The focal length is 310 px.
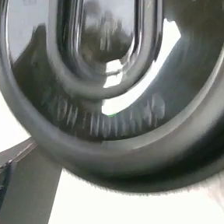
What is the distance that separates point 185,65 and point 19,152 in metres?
0.07

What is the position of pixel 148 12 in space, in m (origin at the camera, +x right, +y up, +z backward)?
(0.008, 0.022, -0.067)

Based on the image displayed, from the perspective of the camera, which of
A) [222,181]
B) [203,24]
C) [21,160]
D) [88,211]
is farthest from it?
[88,211]

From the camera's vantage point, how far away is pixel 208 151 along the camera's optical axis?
0.07m

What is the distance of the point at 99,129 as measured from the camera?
7.3cm

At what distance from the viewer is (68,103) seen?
78mm

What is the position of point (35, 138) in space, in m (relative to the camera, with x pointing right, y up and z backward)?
(-0.020, -0.007, -0.084)

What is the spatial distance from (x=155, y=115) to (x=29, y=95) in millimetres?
36

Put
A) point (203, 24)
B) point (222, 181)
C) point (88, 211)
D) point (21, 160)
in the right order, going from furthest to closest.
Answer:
point (88, 211) > point (222, 181) > point (21, 160) > point (203, 24)

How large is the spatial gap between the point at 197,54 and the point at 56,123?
39 millimetres

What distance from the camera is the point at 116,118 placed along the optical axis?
71 mm

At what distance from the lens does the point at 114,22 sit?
7.2cm

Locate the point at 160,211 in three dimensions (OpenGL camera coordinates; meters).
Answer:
(0.028, -0.056, -0.172)

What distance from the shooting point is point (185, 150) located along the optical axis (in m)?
0.06

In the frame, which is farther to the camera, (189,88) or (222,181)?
(222,181)

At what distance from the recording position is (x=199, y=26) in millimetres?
61

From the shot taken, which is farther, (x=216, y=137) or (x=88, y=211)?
(x=88, y=211)

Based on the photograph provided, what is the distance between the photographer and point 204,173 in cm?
6.9

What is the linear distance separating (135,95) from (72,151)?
0.02 meters

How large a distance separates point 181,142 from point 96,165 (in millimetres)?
22

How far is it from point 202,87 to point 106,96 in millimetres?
23

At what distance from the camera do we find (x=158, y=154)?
66 mm

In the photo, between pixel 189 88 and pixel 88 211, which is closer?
pixel 189 88
